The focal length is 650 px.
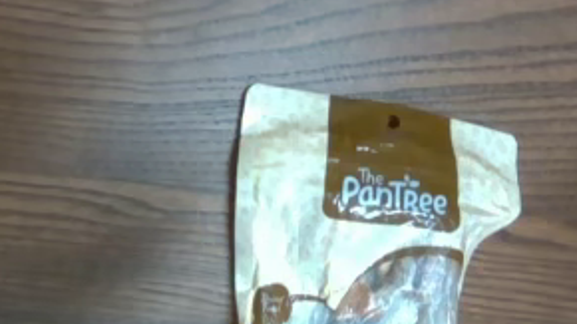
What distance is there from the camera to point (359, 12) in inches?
13.86

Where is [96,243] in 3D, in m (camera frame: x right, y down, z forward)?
(-0.099, 0.042, 0.323)

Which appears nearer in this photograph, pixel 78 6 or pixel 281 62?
pixel 78 6

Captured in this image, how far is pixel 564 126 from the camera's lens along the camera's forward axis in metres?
0.385

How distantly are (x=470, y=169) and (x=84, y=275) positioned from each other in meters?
0.209

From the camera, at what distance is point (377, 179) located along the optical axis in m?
0.334

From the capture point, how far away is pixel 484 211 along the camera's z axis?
352mm

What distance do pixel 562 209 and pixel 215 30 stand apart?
0.220m

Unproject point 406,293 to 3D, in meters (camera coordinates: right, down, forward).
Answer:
(0.059, 0.067, 0.334)

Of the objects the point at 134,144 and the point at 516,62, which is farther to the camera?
the point at 516,62

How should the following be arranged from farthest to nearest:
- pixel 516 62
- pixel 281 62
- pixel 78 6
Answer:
pixel 516 62 → pixel 281 62 → pixel 78 6

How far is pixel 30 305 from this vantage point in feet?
1.034

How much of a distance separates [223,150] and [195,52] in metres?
0.051

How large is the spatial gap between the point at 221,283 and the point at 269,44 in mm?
127

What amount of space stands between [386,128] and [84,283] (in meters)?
0.176

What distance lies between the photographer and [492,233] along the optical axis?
37.8cm

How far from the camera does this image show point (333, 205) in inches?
12.91

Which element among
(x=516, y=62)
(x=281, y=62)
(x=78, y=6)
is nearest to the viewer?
(x=78, y=6)

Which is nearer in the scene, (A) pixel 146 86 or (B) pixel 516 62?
(A) pixel 146 86

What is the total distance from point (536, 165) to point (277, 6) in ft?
0.558

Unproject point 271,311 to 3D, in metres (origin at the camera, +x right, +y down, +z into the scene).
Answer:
(-0.009, 0.077, 0.330)

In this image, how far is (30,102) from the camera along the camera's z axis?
1.022ft

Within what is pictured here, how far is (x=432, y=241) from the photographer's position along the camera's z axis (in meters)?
0.338
